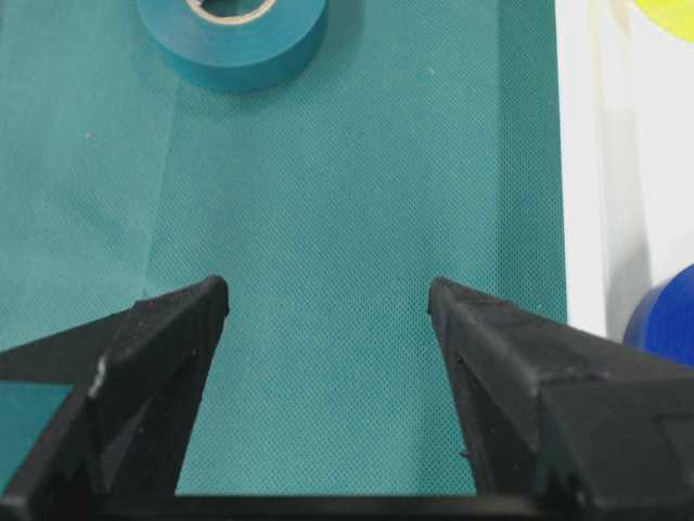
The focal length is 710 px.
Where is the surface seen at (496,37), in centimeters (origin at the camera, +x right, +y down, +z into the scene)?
(6.0, -9.2, 27.7)

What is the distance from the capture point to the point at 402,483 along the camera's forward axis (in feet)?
0.750

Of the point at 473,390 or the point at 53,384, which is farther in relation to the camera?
the point at 473,390

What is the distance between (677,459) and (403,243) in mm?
178

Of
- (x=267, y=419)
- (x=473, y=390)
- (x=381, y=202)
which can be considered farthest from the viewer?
(x=381, y=202)

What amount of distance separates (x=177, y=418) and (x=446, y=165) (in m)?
0.165

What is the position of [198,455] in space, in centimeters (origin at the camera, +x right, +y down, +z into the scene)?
(-4.7, 6.1, 23.1)

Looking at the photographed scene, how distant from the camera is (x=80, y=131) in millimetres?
266

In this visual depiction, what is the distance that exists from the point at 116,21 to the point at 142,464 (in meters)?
0.217

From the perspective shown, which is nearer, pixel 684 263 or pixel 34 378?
pixel 34 378

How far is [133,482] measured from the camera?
116mm

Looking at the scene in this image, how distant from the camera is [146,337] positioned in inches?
4.27

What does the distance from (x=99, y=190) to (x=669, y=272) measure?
20.7 cm

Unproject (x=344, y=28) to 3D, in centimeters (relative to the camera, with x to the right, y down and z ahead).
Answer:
(0.0, -9.6, 27.9)

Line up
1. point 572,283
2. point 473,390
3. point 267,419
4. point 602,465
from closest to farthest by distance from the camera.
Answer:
1. point 602,465
2. point 473,390
3. point 572,283
4. point 267,419

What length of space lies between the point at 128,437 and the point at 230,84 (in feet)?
0.569

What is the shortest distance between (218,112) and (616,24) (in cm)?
15.9

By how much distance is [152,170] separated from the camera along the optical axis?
26.2 cm

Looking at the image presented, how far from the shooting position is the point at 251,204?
0.845 ft

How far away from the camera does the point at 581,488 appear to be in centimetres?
8.1

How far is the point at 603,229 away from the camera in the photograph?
0.822 feet

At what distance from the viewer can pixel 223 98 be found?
27.0 cm
